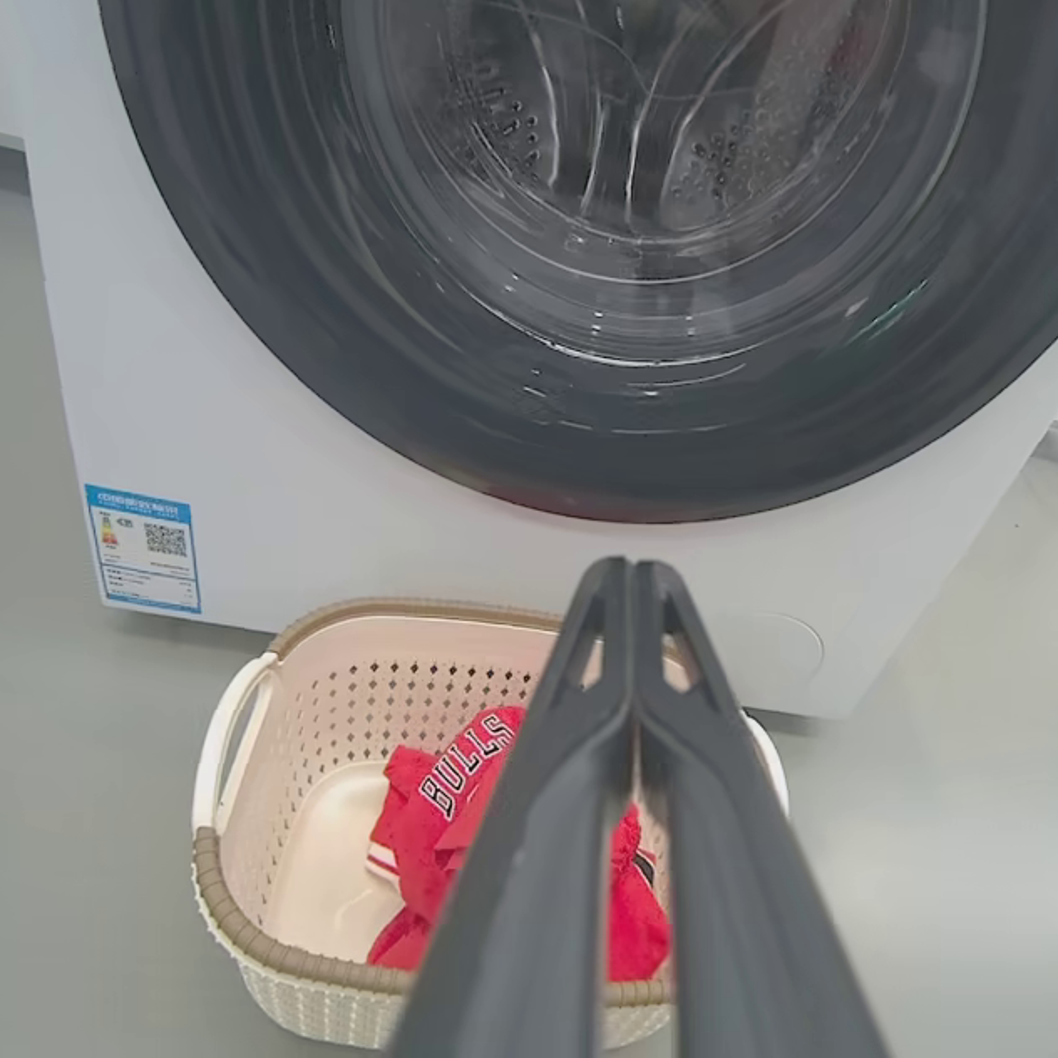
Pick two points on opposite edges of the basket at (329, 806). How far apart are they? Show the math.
True span ≈ 20.1 cm
Edges: (251, 994), (416, 601)
Apparent span = √((416 - 251)² + (994 - 601)²) = 426 px
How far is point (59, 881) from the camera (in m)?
0.418
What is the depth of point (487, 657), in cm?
48.6
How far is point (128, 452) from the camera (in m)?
0.466
